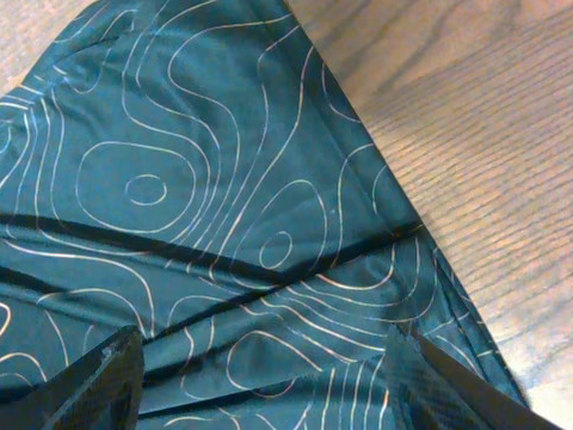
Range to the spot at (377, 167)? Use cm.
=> It's 22.5 centimeters away.
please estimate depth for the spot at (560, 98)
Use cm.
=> 21.0 centimeters or so.
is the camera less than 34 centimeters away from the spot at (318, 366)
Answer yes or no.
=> yes
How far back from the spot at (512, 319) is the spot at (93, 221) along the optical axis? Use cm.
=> Just about 3.9 centimeters.
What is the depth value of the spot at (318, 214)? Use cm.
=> The depth is 23.2 centimeters.
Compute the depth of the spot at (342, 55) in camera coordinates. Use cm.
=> Close to 22.8 centimeters.
